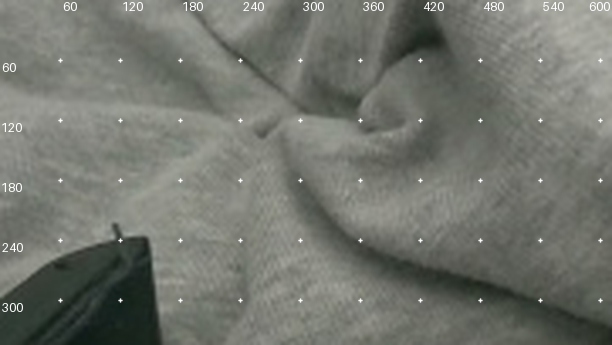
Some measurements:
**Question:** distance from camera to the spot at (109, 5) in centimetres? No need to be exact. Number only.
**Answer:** 17

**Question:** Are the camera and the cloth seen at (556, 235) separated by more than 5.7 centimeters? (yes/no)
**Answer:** Yes

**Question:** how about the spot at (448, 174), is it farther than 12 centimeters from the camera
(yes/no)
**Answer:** No

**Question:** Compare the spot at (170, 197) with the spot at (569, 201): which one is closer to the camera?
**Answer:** spot at (569, 201)

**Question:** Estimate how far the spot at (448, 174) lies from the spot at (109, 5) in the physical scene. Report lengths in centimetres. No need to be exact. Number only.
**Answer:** 11

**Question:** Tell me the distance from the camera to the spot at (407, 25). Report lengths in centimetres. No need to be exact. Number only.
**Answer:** 10

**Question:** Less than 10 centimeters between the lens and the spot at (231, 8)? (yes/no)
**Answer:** No

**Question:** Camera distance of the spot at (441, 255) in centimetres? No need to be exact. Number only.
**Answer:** 9

